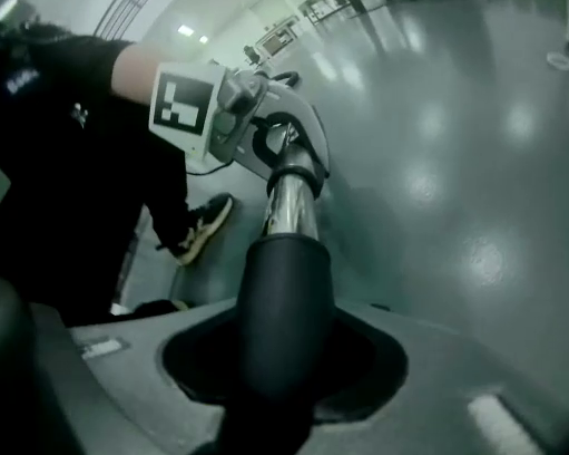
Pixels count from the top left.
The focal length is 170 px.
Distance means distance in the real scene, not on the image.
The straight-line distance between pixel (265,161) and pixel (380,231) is one hundred ninety-two millimetres.
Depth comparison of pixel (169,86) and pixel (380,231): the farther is pixel (380,231).
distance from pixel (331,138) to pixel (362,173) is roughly one hundred forty-four millimetres
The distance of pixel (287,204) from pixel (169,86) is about one hundred sixty-four millimetres.
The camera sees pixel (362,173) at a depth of two hundred eighty-three millimetres.
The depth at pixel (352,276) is two hundred thirty-three millimetres.
